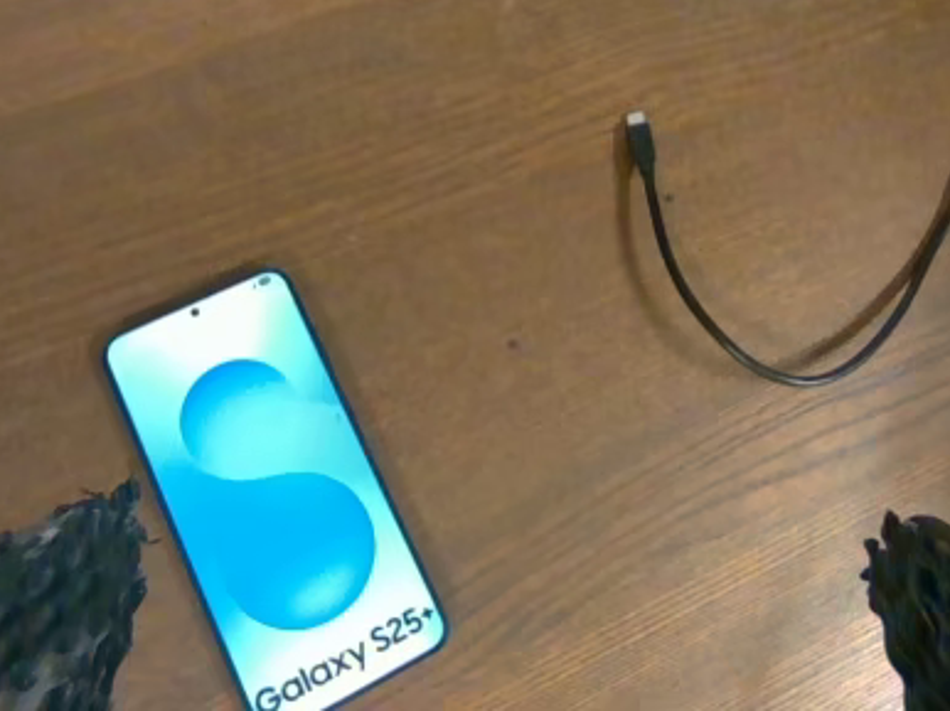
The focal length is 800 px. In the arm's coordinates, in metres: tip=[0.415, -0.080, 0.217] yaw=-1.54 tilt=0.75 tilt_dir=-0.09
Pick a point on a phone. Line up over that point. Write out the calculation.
Phone: at (301, 559)
Where the gripper would land: (451, 517)
Gap right in the picture ≈ -0.055 m
Gap up in the picture ≈ -0.015 m
Picture right, in the arm's axes = (cos(yaw), sin(yaw)) = (cos(-1.54), sin(-1.54)) = (0.031, -1.000)
Picture up, in the arm's axes = (-sin(yaw), cos(yaw)) = (1.000, 0.031)
Move = gap right × picture right + gap up × picture up = -0.055 × (0.031, -1.000) + (-0.015) × (1.000, 0.031) = (-0.017, 0.055) m
Goal = tip + move = (0.415, -0.080) + (-0.017, 0.055) = (0.398, -0.025) m
Length of the move = √((-0.017)² + 0.055²) = 0.058 m
Lined up before the move (within 0.02 m)? 0.058 ≥ 0.02, so no
